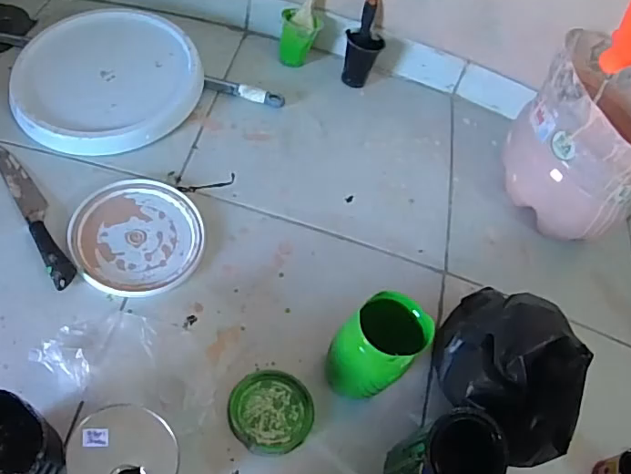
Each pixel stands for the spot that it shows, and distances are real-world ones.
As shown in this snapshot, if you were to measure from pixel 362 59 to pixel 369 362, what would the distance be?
1.798 feet

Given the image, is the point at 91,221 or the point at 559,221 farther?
the point at 559,221

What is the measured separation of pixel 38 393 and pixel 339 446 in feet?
1.173

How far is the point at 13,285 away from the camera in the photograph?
620mm

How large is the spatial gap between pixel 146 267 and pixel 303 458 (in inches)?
12.01

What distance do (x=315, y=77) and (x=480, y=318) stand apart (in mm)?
521

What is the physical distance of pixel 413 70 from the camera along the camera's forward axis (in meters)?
0.988

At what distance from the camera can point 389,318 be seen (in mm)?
572

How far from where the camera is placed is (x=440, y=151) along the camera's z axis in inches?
36.26

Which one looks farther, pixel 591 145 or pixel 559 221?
pixel 559 221

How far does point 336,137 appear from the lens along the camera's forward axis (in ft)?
2.893

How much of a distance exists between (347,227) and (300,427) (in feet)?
0.960

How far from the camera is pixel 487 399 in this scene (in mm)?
559

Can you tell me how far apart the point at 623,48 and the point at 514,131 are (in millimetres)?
341

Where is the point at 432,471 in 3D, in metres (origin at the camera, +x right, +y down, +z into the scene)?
(0.126, 0.226, 0.521)

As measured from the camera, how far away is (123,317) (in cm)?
61.7

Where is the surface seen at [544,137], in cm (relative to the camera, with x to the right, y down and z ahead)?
(34.1, -15.0, 76.9)

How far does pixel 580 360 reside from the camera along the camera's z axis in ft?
1.991

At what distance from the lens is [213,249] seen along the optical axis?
0.726 metres

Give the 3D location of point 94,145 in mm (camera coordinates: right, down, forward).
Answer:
(-314, -139, 763)
